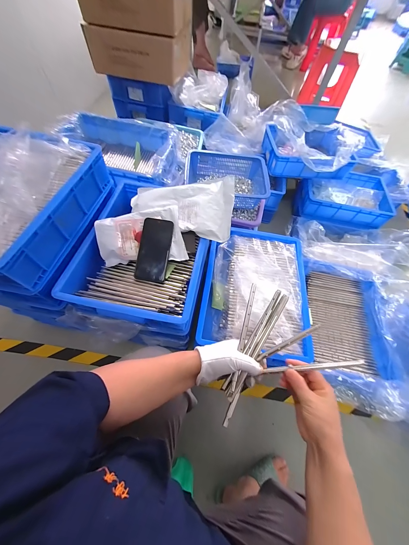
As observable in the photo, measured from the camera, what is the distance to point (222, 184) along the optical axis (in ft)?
1.882

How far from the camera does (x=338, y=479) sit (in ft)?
0.847

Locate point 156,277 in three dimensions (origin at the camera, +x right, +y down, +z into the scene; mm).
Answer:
(-120, 13, 502)

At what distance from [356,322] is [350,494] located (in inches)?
24.34

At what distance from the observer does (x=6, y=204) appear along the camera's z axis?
1.222ft

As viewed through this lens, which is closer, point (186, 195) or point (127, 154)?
point (186, 195)

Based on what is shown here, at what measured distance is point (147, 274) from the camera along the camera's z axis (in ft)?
1.633

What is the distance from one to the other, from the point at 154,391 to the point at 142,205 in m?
0.446

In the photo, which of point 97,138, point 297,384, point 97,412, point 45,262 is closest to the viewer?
point 97,412

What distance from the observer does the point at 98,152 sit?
1.755ft

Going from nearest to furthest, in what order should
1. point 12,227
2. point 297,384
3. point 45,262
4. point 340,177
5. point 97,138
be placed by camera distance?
point 297,384, point 12,227, point 45,262, point 97,138, point 340,177

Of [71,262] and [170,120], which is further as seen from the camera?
[170,120]

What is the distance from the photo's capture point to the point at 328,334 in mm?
709

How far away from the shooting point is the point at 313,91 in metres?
1.511

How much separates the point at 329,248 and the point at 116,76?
1281mm

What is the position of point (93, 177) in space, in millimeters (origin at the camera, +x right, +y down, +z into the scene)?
(-297, -253, 539)

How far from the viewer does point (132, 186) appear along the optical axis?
0.651 meters

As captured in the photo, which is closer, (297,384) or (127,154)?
(297,384)

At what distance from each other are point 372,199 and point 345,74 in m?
1.217

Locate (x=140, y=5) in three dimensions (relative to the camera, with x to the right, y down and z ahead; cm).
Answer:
(-25.4, -106.3, 80.3)

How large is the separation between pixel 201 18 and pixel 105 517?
7.600 feet

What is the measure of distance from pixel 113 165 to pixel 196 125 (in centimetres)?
64.3

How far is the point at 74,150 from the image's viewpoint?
504 millimetres
